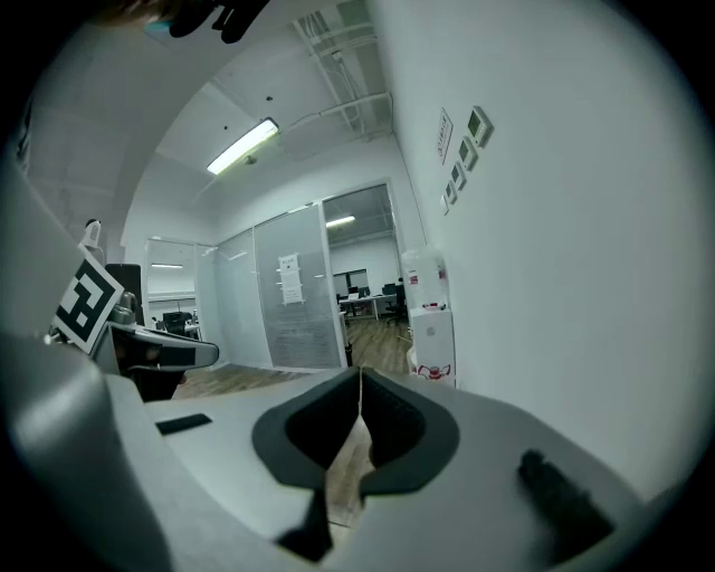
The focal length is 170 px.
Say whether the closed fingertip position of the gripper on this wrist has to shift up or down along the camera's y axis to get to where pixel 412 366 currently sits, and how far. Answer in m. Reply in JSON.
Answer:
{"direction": "down", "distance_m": 0.733}

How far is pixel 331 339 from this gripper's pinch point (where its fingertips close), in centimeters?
216.3

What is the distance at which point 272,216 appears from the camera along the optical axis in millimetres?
2343

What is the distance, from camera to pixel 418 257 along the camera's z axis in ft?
3.726

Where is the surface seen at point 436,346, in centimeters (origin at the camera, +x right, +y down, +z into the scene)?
(53.0, 43.2, 110.6)

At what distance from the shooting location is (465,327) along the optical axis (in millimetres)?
838

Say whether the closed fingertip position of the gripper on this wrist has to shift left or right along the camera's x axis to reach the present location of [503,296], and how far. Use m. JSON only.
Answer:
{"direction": "right", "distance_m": 0.449}

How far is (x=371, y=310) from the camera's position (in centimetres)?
547.2

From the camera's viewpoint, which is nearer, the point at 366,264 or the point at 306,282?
the point at 306,282

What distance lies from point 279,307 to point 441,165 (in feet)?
8.073

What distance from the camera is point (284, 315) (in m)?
2.305

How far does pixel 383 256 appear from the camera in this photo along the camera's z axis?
199.75 inches

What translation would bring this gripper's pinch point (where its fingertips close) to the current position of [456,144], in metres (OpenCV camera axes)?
(0.365, -0.588, 0.369)

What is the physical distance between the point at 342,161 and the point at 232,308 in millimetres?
3044

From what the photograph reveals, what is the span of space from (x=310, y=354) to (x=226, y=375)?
1564 mm

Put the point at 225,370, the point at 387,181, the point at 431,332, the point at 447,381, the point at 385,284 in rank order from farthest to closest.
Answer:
the point at 385,284 → the point at 225,370 → the point at 387,181 → the point at 431,332 → the point at 447,381

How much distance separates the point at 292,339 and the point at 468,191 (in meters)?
2.519

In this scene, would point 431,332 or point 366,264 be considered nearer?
point 431,332

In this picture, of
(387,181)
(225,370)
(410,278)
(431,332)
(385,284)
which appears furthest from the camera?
(385,284)

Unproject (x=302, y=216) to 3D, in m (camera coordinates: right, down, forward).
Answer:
(-0.840, -0.992, 2.213)

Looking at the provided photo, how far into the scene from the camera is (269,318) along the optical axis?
7.802ft

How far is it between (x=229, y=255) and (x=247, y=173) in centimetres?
160.1

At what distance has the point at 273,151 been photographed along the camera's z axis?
2212 millimetres

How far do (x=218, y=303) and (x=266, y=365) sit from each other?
5.306ft

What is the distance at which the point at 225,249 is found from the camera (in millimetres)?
2663

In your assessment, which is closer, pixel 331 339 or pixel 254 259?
pixel 331 339

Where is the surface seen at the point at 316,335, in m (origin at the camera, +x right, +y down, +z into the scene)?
(-0.605, 0.669, 2.186)
